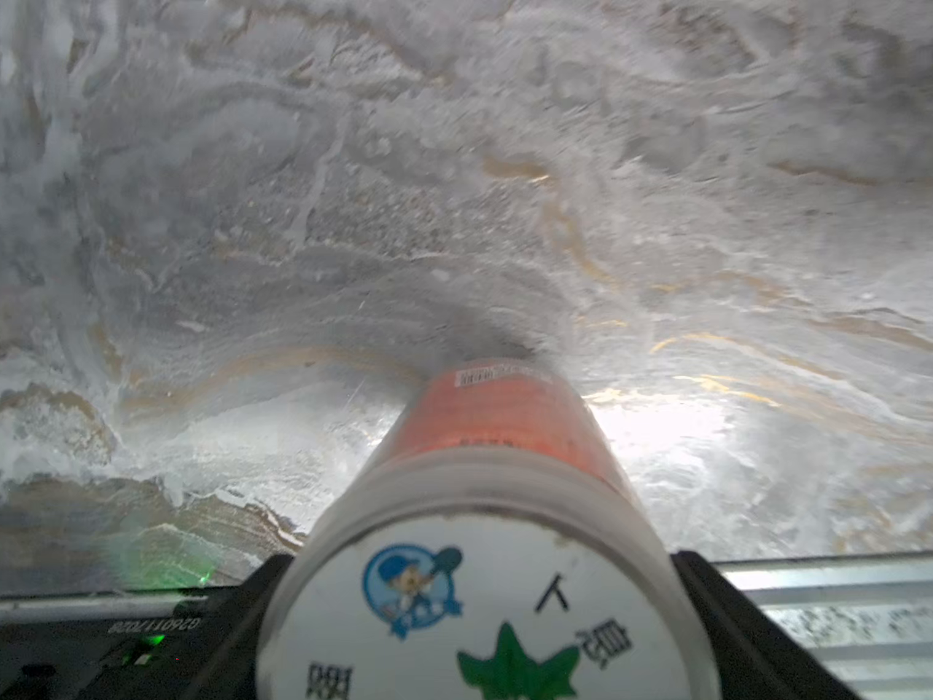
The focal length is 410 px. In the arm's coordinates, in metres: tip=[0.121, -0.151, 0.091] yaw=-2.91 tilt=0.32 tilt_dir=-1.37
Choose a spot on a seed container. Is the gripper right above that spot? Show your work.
Seed container: pixel (478, 638)
Where the gripper would land: (485, 579)
Gap right in the image ≈ -0.001 m
Gap up in the image ≈ 0.015 m (measured parallel to the ground, though from here the point appears below the landing spot)
Image right, in the arm's axes = (cos(yaw), sin(yaw)) = (cos(-2.91), sin(-2.91)) = (-0.973, -0.230)
Image up, in the arm's axes = (-sin(yaw), cos(yaw)) = (0.230, -0.973)
Move = gap right * image right + gap up * image up = -0.001 * (-0.973, -0.230) + 0.015 * (0.230, -0.973) = (0.004, -0.014) m
New position = tip + move = (0.121, -0.151) + (0.004, -0.014) = (0.125, -0.165) m
Distance to move = sqrt(0.004^2 + (-0.014)^2) = 0.015 m
Lined up (within 0.02 m)? 0.015 < 0.02, so yes
